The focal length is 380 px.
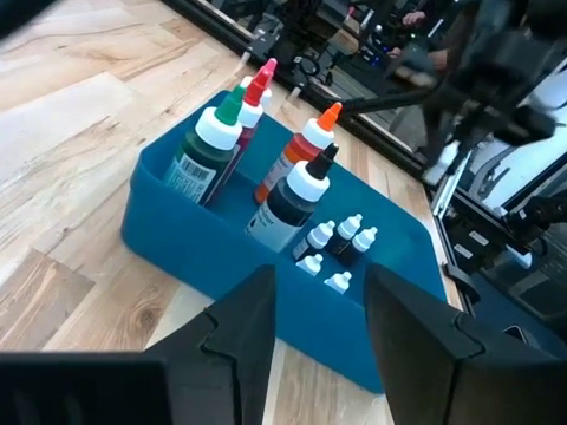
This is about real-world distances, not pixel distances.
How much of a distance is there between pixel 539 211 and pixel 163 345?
912 mm

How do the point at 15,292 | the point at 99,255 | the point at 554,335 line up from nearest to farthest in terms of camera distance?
the point at 15,292 → the point at 99,255 → the point at 554,335

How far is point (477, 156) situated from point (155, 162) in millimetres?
2847

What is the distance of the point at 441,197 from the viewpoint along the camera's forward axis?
2.302 feet

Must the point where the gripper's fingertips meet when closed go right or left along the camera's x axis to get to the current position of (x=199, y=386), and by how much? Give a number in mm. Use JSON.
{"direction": "left", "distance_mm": 22}

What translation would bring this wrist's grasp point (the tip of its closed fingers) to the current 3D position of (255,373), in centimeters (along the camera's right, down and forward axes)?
(-1.7, 1.2, -3.4)

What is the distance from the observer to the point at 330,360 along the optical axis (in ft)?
0.929

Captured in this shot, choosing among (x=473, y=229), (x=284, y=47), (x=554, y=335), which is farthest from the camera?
(x=554, y=335)

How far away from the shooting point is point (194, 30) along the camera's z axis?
0.668 metres

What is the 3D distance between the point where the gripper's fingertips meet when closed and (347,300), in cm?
15.2

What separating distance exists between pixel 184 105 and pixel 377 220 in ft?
0.858

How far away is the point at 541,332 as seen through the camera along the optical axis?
1417 millimetres

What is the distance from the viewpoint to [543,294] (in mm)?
1607

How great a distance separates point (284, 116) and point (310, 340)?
1.367 feet

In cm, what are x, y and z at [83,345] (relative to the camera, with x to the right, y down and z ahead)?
(-10.7, 7.1, 20.3)

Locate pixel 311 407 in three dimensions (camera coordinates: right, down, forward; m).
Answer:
(0.019, 0.131, 0.254)

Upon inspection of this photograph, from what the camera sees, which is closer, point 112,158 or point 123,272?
point 123,272

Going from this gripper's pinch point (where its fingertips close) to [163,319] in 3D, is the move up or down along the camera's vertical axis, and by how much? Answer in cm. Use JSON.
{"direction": "down", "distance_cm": 4.7}

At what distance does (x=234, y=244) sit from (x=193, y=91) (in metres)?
0.317

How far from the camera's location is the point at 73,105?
34.0 centimetres

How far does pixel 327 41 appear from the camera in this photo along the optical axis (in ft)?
2.195

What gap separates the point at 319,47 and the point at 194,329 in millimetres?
696

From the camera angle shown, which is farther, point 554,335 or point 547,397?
point 554,335

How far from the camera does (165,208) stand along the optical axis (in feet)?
0.785

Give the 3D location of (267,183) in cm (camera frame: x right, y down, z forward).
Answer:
(-1.6, -2.9, 37.9)

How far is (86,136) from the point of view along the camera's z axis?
320mm

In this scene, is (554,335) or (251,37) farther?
(554,335)
